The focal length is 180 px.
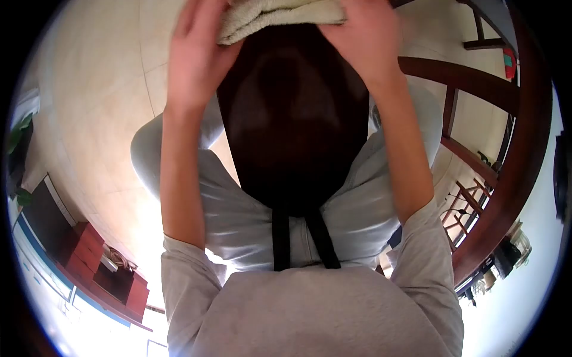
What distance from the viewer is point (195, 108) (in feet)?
0.549

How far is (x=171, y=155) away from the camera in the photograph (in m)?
0.187

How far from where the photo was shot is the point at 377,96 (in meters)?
0.185

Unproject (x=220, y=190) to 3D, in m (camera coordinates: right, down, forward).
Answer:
(-0.112, 0.021, 0.294)

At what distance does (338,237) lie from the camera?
32.2cm

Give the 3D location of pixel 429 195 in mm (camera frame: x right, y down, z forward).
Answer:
(221, 28, 224)

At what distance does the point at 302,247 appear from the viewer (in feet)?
1.088

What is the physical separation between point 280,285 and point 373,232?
0.210m

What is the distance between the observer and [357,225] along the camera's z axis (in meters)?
0.317

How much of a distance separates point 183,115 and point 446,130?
3.372 feet

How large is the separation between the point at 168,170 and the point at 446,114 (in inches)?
41.91

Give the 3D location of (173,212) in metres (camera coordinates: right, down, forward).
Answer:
(-0.166, 0.051, 0.225)

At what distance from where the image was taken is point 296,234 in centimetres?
33.5

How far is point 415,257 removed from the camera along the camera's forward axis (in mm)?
205

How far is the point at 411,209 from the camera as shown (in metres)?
0.243
